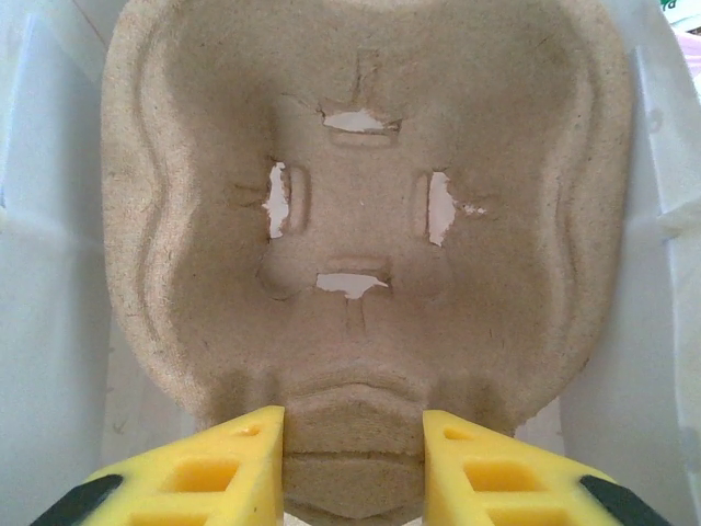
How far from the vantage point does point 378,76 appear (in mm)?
104

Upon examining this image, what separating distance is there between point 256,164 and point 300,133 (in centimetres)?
1.5

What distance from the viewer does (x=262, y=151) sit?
0.112m

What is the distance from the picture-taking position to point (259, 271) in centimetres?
11.8

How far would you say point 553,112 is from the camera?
90mm

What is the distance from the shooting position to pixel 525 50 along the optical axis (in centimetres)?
9.0

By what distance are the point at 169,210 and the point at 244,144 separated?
0.097ft

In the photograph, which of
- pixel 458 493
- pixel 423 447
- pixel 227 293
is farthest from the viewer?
pixel 227 293

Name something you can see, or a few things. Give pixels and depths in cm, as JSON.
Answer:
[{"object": "brown pulp cup carrier", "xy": [362, 219], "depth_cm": 12.1}]

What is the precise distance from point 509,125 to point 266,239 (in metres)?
0.068

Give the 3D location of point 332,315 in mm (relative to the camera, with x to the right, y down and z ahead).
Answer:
(-5, 12, 109)

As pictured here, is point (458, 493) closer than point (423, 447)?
Yes

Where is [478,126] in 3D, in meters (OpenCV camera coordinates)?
(0.031, -0.034, 0.105)

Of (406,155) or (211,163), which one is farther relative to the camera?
(406,155)

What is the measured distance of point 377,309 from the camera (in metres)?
0.111

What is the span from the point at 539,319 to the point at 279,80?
0.082 metres

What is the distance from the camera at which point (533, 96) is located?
9.3cm

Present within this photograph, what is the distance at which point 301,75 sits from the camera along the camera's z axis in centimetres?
10.4
